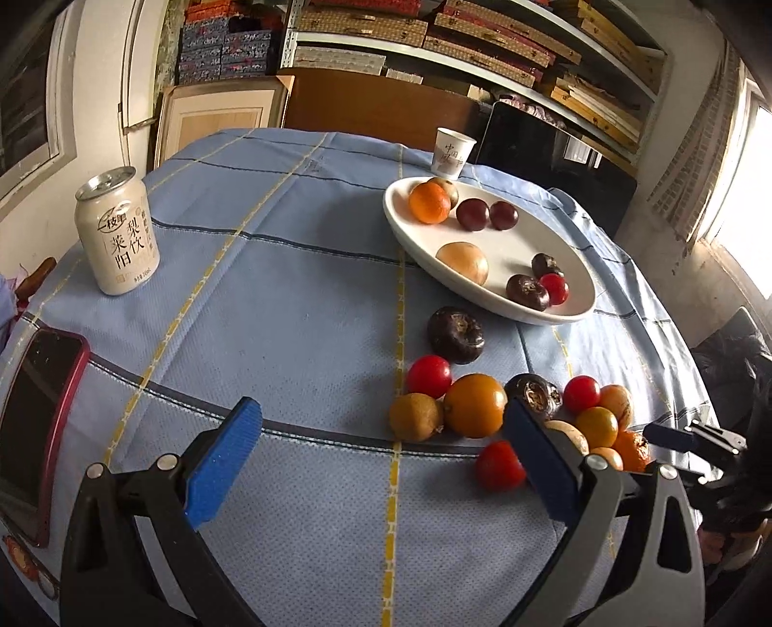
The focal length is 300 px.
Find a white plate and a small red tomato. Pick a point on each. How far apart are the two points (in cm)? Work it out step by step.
White plate: pixel (510, 251), depth ~ 32.9 cm
Small red tomato: pixel (430, 377), depth ~ 16.5 cm
Offset across the image ~ 17.2 cm
Depth offset = 32.9 - 16.5 = 16.4 cm
Distance = sqrt(offset across the image**2 + depth offset**2) = sqrt(17.2**2 + 16.4**2) = 23.8 cm
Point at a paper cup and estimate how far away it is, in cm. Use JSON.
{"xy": [454, 146], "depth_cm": 43.6}
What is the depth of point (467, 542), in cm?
11.8
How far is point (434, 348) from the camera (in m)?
0.198
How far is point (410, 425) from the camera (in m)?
0.145
